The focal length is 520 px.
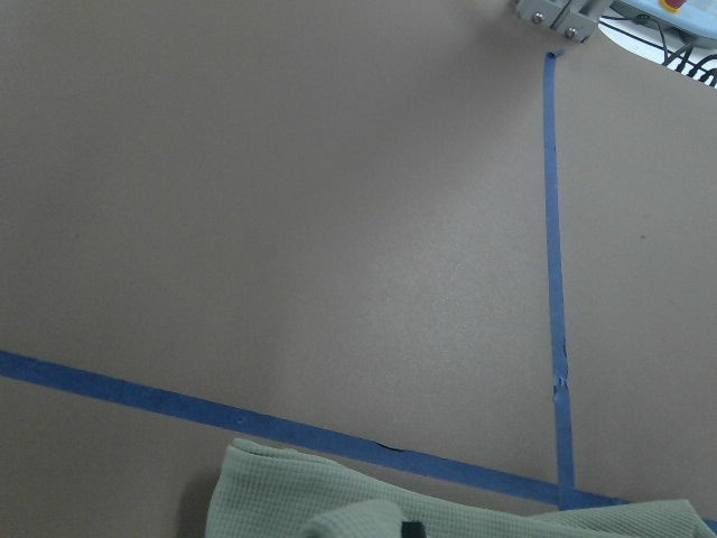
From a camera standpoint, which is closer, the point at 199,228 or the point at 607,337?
the point at 199,228

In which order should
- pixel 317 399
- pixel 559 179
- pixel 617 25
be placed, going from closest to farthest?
pixel 317 399, pixel 559 179, pixel 617 25

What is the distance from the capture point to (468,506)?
23.3 cm

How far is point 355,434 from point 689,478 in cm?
19.4

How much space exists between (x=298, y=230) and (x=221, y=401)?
0.101 m

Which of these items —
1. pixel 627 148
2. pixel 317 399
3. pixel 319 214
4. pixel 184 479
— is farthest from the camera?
pixel 627 148

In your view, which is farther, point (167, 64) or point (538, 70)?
point (538, 70)

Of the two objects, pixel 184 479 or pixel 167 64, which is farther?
pixel 167 64

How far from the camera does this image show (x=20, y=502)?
19.8 cm

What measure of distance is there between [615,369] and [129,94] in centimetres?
32.4

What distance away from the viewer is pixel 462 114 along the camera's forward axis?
37.2 centimetres

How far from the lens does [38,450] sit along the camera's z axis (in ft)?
0.680

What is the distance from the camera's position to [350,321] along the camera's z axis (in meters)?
0.271

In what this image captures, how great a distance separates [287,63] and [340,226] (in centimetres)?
12.7

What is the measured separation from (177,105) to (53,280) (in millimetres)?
125

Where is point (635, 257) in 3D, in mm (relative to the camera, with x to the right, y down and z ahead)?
(190, -10, 357)

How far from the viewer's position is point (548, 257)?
33.3cm

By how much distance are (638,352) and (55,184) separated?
0.341 meters

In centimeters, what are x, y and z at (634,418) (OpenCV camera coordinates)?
(15.6, 8.3, 29.5)

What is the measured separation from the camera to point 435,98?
0.372 meters

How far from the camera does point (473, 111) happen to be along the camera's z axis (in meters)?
0.377

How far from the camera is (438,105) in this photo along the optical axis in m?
0.369

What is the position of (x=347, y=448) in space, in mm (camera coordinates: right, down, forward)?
(-5, 81, 240)
